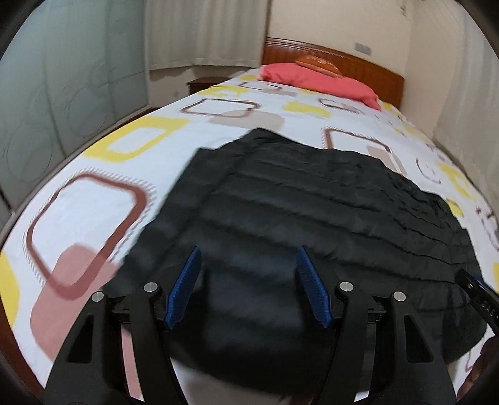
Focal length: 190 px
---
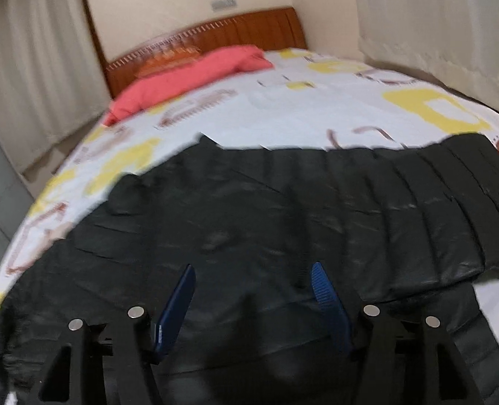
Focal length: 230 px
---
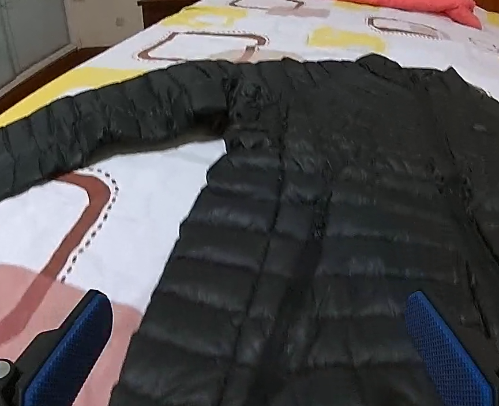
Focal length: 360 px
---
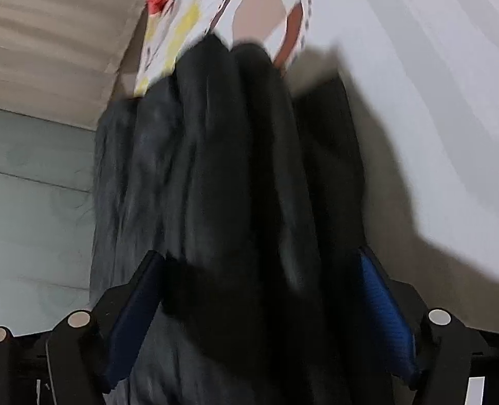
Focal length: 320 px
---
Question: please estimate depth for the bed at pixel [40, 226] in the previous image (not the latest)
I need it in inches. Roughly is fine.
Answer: Somewhere near 12 inches.

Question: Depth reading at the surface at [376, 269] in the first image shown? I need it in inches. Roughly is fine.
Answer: That's 5 inches.

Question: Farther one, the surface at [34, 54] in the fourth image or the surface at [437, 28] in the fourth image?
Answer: It's the surface at [34, 54] in the fourth image.

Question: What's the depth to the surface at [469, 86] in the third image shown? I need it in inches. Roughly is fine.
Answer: 20 inches, roughly.

